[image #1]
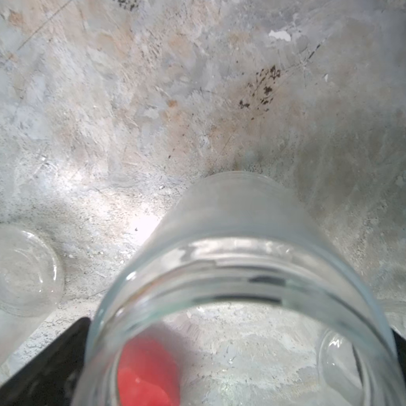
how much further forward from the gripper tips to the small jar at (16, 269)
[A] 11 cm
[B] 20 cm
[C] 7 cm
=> C
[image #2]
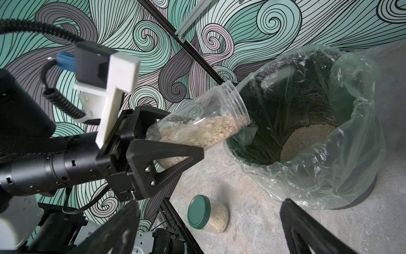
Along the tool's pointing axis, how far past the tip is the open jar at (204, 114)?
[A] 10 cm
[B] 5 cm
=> A
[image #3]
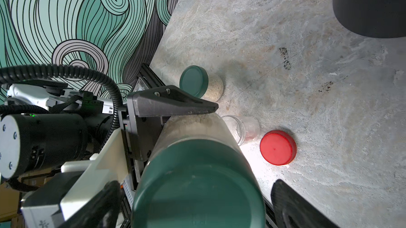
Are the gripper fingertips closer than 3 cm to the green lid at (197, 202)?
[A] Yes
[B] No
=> A
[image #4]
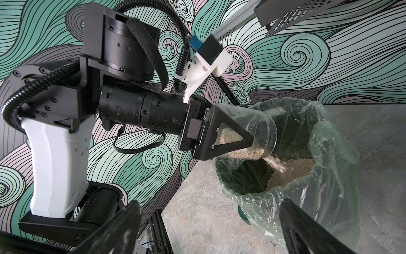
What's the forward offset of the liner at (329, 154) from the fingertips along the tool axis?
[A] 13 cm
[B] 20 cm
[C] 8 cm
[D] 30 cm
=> C
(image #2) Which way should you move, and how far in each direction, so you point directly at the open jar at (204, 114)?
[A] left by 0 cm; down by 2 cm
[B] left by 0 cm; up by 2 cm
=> B
